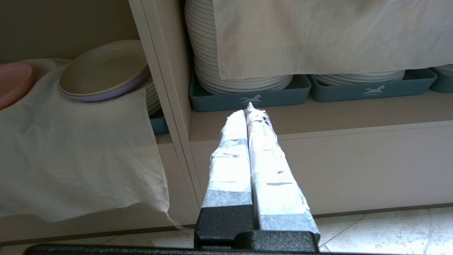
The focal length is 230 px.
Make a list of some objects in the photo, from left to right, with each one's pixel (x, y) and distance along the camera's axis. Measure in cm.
- pink plate: [16, 79], 49.7 cm
- beige cloth: [62, 158], 42.3 cm
- beige plate: [102, 69], 48.6 cm
- purple plate: [120, 91], 40.9 cm
- white plate stack: [153, 104], 42.9 cm
- teal tray: [158, 120], 41.9 cm
- white plate stack: [199, 17], 39.0 cm
- beige cloth: [255, 38], 38.5 cm
- teal tray: [297, 92], 46.1 cm
- white plate stack: [331, 79], 45.9 cm
- teal tray: [417, 81], 46.5 cm

